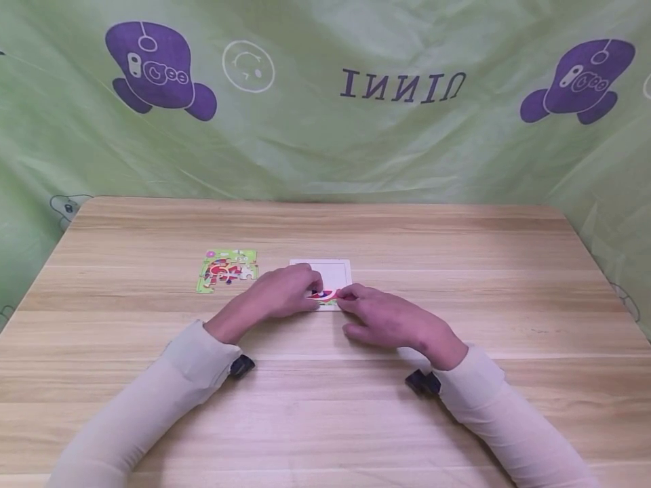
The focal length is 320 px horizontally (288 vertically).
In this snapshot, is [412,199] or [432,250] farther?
[412,199]

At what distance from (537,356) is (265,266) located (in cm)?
46.3

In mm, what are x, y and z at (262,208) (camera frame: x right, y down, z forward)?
(-131, -81, 656)

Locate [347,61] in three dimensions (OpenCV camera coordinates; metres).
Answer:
(0.029, -0.268, 0.418)

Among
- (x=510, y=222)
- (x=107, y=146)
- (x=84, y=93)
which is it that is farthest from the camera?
(x=510, y=222)

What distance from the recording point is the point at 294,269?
1.555ft

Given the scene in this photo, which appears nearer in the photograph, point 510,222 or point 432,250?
point 432,250

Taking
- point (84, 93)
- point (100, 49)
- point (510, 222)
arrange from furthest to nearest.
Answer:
point (510, 222), point (84, 93), point (100, 49)

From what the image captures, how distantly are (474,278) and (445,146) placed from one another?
268 millimetres

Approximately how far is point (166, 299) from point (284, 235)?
24.1 centimetres

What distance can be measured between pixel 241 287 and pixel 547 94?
1.985ft

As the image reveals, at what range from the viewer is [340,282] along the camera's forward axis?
0.553 meters

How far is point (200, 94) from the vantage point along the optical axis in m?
0.454

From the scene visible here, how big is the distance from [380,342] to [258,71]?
438 mm

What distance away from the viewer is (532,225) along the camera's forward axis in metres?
0.664

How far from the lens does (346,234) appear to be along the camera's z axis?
62.7 centimetres

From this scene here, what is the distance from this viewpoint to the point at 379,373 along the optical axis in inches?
18.13

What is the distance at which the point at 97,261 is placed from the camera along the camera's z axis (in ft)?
1.826

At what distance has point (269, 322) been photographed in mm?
497

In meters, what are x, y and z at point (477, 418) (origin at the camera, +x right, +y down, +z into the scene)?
(0.176, 0.225, 0.367)

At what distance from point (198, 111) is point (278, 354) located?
42.1 centimetres

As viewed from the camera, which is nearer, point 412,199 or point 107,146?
point 107,146

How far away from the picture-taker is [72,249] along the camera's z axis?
57.0 centimetres
